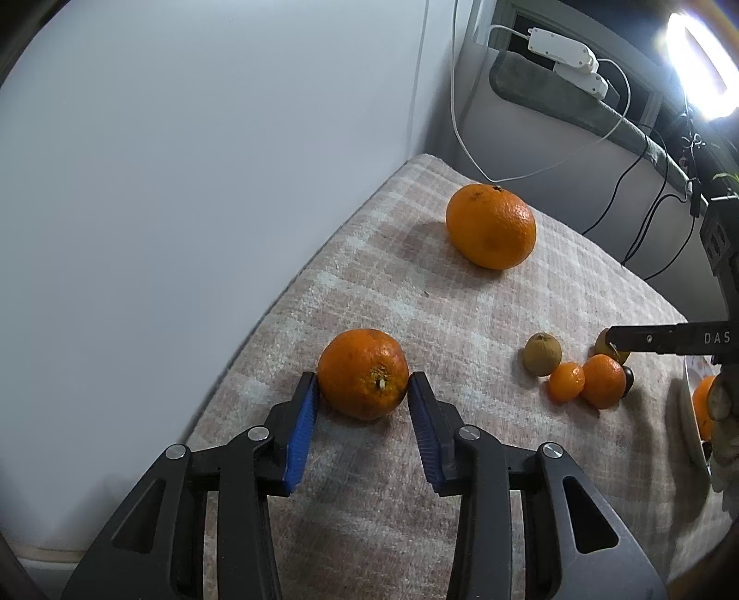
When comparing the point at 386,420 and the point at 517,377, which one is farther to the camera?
the point at 517,377

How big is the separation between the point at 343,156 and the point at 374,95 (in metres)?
0.05

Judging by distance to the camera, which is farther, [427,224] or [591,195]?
[591,195]

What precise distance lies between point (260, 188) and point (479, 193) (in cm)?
14.9

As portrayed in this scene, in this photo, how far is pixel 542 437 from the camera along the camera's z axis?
12.2 centimetres

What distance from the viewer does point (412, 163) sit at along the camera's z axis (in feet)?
0.95

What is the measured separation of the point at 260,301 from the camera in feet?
0.46

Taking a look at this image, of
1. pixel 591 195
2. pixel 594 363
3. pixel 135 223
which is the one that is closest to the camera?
pixel 135 223

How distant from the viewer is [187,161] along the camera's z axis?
2.52 inches

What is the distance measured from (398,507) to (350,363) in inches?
2.59

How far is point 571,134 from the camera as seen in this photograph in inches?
11.72

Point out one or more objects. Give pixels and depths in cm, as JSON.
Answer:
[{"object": "plaid cloth", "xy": [462, 318], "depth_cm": 16.7}, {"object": "large orange", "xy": [490, 226], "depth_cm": 17.2}]

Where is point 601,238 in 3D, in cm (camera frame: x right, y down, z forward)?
(43.8, -12.7, 37.8)

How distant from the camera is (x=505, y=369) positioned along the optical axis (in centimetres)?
14.7

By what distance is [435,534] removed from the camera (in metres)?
0.09

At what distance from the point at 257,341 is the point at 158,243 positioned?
8.0 cm

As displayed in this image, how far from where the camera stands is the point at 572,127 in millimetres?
287

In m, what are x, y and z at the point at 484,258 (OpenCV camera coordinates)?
(0.085, -0.034, 0.187)
